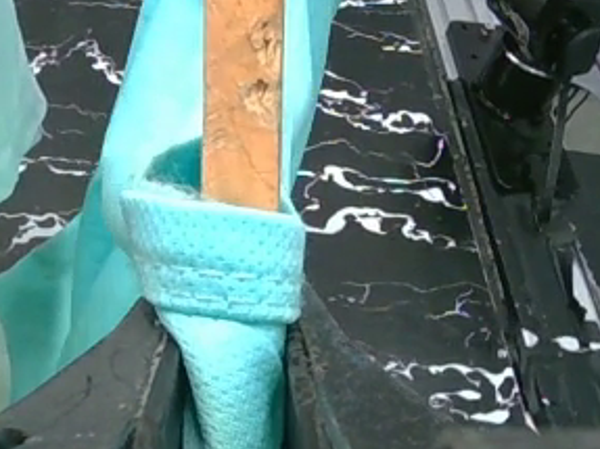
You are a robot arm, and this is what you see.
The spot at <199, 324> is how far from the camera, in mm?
roughly 102 mm
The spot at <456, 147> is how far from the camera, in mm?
roughly 687 mm
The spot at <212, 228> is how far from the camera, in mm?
roughly 99 mm
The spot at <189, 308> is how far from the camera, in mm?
roughly 101 mm
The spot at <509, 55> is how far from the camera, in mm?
roughly 652 mm
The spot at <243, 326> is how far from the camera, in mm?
roughly 102 mm
